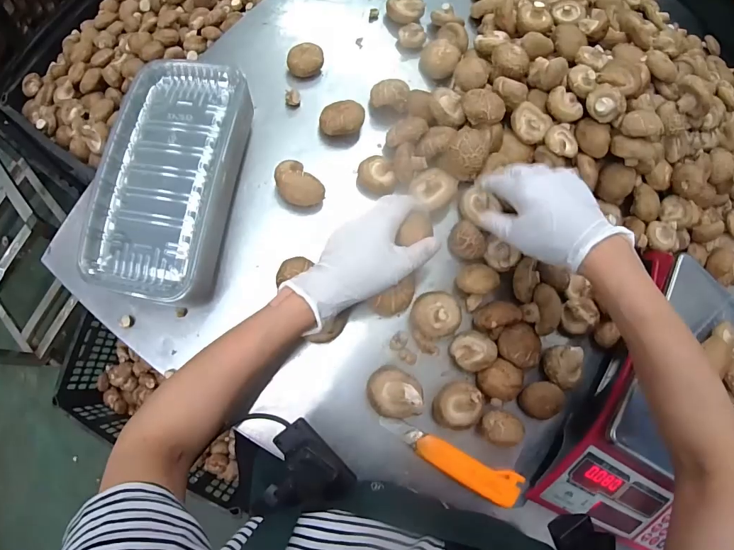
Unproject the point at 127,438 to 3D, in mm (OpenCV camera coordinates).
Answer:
(-187, 127, 283)

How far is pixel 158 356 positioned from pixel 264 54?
0.37 meters

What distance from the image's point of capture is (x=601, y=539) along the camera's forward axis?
0.843ft

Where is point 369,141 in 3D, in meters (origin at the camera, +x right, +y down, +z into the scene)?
(0.001, -0.152, 0.481)

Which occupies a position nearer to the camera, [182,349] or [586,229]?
[586,229]

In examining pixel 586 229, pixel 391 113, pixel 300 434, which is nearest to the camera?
pixel 586 229

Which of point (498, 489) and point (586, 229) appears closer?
point (586, 229)

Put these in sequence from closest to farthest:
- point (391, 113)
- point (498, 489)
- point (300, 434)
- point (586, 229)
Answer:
point (586, 229) → point (300, 434) → point (498, 489) → point (391, 113)

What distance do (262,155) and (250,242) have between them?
9.9cm

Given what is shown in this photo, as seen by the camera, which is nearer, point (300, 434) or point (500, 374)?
point (300, 434)

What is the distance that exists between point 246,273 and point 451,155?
0.791ft

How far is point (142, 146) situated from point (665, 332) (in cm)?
49.6

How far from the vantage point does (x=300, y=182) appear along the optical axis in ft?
1.38

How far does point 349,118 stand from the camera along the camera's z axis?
17.57 inches

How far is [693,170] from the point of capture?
16.28 inches

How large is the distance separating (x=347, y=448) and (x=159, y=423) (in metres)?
0.19

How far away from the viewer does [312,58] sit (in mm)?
463

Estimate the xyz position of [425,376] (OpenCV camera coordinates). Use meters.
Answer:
(0.059, 0.105, 0.437)

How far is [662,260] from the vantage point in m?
0.41

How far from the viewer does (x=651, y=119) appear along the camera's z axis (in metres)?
0.38

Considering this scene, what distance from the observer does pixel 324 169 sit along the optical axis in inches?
18.57

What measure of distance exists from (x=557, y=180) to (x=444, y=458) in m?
0.29

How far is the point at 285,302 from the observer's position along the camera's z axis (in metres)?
0.35
